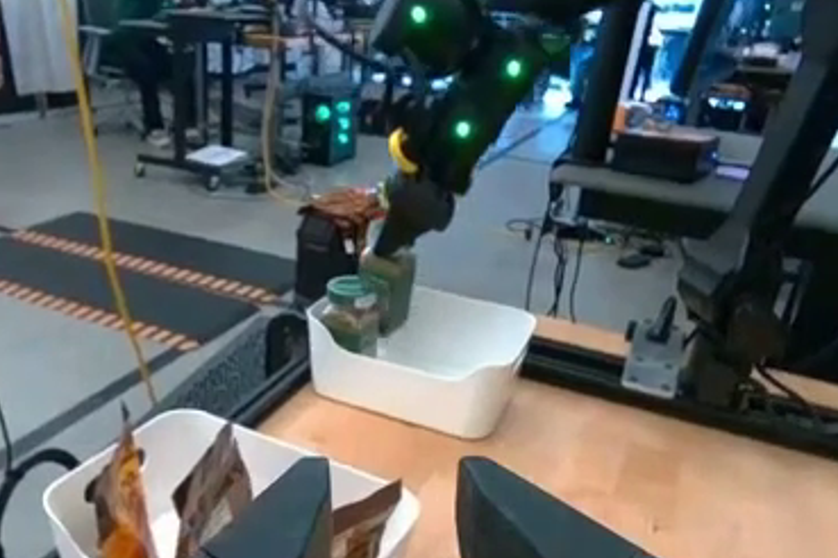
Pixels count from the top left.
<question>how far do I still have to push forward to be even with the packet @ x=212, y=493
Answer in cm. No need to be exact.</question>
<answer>Approximately 24 centimetres.</answer>
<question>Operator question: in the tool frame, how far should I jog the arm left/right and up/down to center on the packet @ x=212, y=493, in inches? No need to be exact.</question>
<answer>3 inches left and 5 inches down.</answer>
